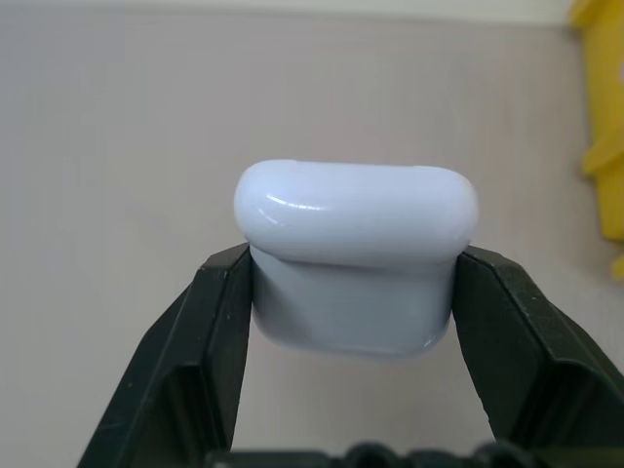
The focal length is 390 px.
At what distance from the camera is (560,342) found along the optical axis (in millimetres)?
61

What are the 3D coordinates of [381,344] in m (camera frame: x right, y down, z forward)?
(0.016, 0.025, 0.090)

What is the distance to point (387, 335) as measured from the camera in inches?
3.48

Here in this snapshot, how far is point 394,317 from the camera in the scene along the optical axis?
86mm

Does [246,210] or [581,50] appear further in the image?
[581,50]

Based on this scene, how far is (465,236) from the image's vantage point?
0.076 meters

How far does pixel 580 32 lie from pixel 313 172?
19.3cm

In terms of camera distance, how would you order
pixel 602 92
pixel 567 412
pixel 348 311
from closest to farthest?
pixel 567 412
pixel 348 311
pixel 602 92

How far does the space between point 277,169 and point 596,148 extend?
0.153 m

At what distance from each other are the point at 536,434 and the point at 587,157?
14.7 cm

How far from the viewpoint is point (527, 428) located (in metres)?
0.065

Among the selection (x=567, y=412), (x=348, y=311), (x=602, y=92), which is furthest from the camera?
(x=602, y=92)

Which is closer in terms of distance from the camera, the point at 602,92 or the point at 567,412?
the point at 567,412

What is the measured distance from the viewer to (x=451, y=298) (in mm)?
91

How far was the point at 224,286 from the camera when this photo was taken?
0.076 m

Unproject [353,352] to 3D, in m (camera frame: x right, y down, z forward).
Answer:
(0.010, 0.028, 0.091)

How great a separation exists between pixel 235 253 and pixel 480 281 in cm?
5.4

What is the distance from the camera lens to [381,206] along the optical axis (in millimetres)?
74

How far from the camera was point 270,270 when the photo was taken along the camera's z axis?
0.087 meters

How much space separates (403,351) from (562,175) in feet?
0.423

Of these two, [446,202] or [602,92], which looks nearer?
[446,202]

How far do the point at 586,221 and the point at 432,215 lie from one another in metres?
0.128

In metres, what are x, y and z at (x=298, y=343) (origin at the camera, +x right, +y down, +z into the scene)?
(-0.003, 0.026, 0.092)
